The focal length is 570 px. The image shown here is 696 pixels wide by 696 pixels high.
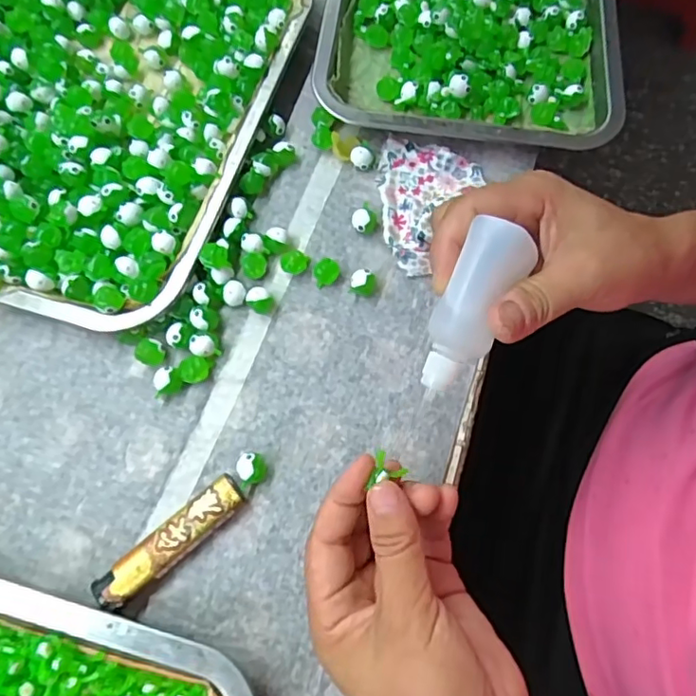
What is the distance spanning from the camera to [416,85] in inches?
14.37

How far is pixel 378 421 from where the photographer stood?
0.331 metres

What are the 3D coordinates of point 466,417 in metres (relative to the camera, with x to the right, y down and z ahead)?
(0.068, 0.039, 0.329)

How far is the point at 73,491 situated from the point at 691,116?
122.7 cm

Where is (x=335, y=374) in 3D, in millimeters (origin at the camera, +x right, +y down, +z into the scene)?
(-7, 14, 340)

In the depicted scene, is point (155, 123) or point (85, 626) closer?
point (85, 626)

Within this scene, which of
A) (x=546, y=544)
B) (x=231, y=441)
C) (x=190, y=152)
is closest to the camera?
(x=231, y=441)

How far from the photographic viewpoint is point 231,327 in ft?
1.153

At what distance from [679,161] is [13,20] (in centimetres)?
110.6

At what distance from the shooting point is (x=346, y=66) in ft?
1.242

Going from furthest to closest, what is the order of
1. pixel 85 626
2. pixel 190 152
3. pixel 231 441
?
pixel 190 152 > pixel 231 441 > pixel 85 626

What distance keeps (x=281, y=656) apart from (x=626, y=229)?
10.45 inches

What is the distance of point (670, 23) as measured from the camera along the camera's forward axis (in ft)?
3.167

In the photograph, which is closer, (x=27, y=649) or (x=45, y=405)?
(x=27, y=649)

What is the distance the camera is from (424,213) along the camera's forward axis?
340 millimetres

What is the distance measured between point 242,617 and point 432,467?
121 mm

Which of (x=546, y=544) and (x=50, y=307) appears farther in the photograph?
(x=546, y=544)

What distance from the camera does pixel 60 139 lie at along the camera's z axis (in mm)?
360

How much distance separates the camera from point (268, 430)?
0.333 metres

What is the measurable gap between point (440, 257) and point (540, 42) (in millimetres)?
240

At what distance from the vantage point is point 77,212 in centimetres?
34.9

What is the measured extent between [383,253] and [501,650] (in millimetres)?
220

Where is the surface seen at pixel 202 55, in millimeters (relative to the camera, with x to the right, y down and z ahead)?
(-101, -204, 384)
